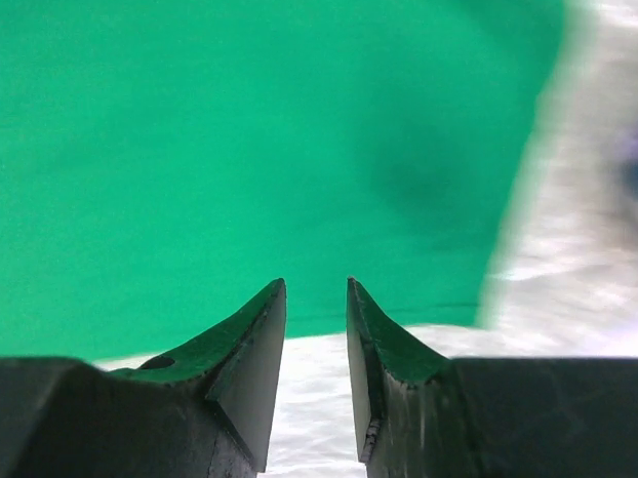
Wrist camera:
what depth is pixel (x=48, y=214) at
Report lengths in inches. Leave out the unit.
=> 9.0
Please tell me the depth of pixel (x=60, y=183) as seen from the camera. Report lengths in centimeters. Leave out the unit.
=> 21.8
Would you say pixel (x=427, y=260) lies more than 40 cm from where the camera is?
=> No
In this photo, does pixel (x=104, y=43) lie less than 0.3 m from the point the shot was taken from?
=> Yes
